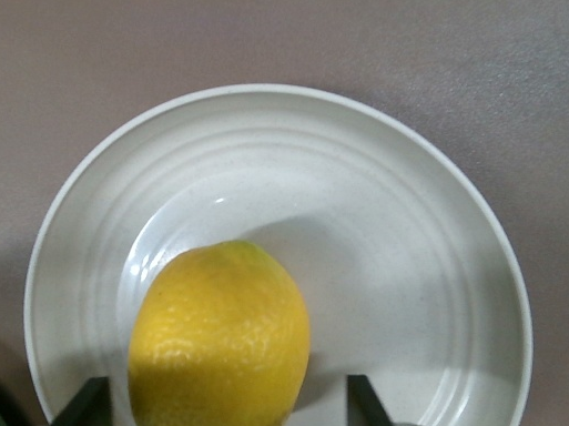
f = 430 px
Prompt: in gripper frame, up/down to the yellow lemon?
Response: Go 2.2 cm up.

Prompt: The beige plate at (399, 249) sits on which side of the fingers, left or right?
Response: My answer: right.

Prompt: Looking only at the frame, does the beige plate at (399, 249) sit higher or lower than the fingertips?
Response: In the frame, the beige plate at (399, 249) appears higher than the fingertips.

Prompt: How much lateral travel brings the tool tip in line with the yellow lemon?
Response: Just about 0.1 cm left.

